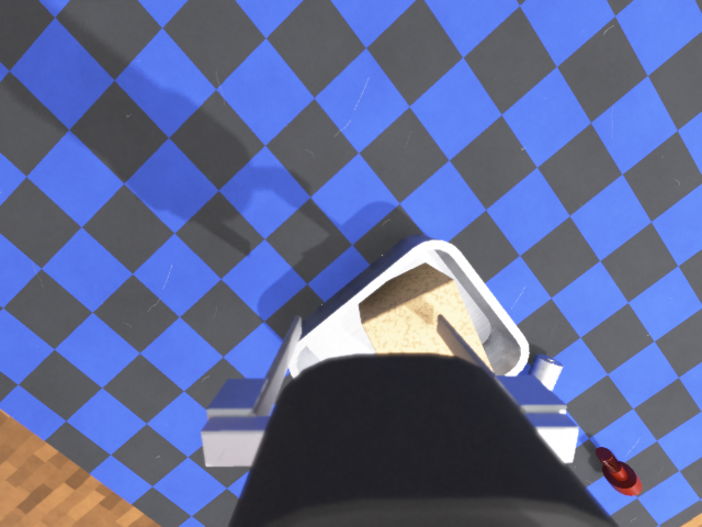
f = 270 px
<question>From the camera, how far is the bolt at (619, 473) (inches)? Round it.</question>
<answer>Seen from the camera, the bolt at (619, 473) lies at a depth of 9in.</answer>
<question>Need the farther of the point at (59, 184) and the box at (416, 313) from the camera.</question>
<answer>Out of the point at (59, 184) and the box at (416, 313), the one further from the camera is the point at (59, 184).</answer>
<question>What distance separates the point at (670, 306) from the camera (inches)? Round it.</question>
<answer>The point at (670, 306) appears at a camera distance of 9in.</answer>
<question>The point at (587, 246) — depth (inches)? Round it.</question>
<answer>The z-distance from the camera to the point at (587, 246) is 8in.</answer>
